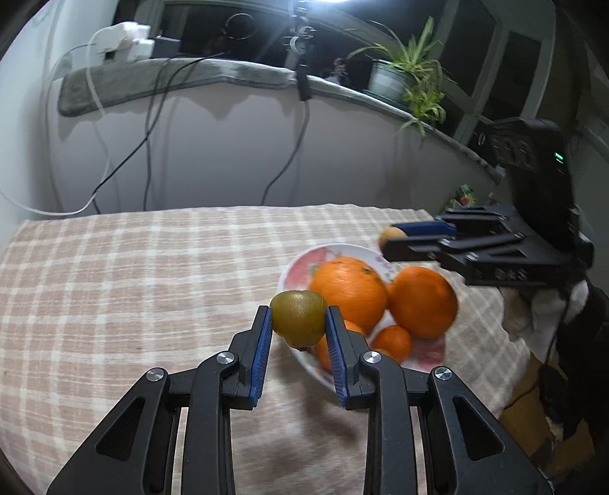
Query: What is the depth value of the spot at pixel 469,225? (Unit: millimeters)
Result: About 167 millimetres.
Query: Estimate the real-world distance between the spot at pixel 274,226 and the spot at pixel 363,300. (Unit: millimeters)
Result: About 170 millimetres.
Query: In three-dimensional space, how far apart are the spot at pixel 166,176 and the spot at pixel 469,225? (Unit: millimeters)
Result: About 471 millimetres.
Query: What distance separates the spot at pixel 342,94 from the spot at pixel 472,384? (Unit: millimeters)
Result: About 514 millimetres.
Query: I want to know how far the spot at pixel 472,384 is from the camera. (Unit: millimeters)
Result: About 195 millimetres.
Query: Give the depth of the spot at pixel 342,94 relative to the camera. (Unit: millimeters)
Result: About 387 millimetres.
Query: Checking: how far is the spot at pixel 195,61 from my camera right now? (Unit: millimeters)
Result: About 254 millimetres.
